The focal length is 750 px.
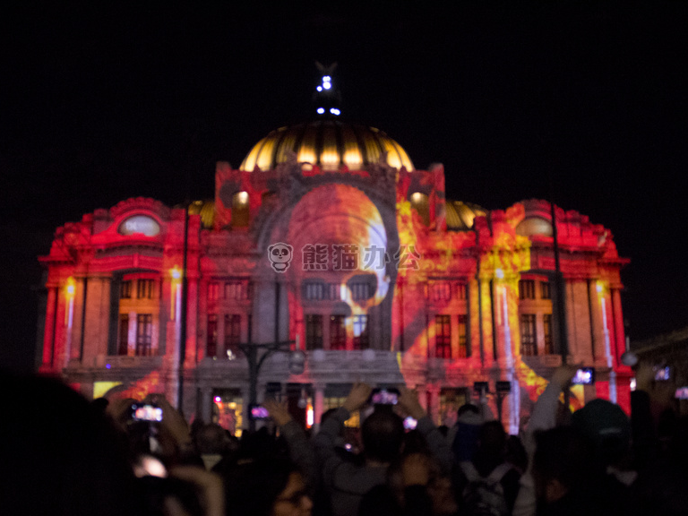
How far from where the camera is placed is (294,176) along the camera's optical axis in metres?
47.6

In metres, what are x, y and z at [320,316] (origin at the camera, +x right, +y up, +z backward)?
(-1.55, -3.83, -48.94)

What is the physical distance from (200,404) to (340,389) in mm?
8805

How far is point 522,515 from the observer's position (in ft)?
17.7

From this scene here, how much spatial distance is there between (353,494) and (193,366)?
4200 cm

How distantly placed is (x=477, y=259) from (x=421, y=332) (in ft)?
20.6

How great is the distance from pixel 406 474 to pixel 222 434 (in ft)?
13.2

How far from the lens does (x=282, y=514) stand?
13.1 ft

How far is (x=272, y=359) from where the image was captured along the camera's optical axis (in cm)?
4431

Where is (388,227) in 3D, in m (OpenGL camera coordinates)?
(2.81, 1.96, -47.60)

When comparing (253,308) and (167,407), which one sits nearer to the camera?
(167,407)

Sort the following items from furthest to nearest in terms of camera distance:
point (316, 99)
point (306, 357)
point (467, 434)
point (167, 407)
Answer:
point (316, 99)
point (306, 357)
point (467, 434)
point (167, 407)

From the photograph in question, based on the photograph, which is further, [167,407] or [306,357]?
[306,357]

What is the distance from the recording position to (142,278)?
48.4 meters

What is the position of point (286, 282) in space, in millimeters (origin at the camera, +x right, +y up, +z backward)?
(-3703, -1578, -48058)

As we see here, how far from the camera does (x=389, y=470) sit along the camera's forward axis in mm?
4825

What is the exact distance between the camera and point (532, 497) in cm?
545

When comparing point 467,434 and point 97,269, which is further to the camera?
point 97,269

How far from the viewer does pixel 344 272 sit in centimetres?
4922

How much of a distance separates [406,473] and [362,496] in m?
0.67

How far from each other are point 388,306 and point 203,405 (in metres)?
13.2

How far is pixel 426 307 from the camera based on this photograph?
49.5 m

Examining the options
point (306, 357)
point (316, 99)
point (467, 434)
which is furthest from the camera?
point (316, 99)
